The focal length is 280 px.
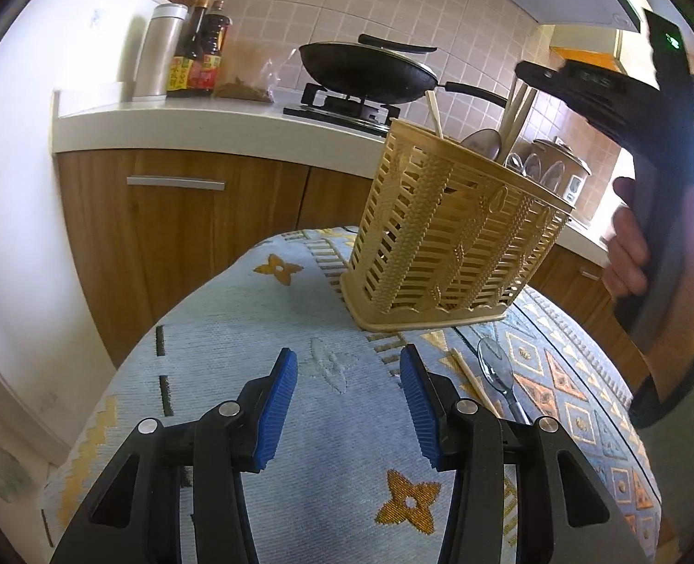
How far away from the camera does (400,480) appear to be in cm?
12.5

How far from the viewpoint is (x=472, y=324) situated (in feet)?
0.829

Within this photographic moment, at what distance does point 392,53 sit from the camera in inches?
14.65

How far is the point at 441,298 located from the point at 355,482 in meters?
0.149

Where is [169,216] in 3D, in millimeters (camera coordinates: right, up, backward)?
(-237, 88, -320)

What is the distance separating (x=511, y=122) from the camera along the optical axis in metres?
0.127

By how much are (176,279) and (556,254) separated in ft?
2.471

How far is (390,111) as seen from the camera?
0.570m

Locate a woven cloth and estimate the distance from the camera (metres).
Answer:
(202, 347), 0.158 metres

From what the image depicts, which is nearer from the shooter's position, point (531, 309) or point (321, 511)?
point (321, 511)

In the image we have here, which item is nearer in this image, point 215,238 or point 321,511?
point 321,511

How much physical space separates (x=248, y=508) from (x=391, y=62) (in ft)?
1.926

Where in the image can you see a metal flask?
[158,51]

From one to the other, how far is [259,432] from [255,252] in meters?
0.211

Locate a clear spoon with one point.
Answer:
[497, 371]

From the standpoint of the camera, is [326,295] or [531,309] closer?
[326,295]

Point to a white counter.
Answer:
(212, 121)

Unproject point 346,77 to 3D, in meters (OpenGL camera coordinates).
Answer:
(-0.001, 0.389, -0.439)

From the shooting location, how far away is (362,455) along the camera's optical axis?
134 millimetres

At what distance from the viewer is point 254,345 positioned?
0.567ft

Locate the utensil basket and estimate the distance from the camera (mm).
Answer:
[451, 237], 173 mm

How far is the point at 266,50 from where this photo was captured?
1.956ft
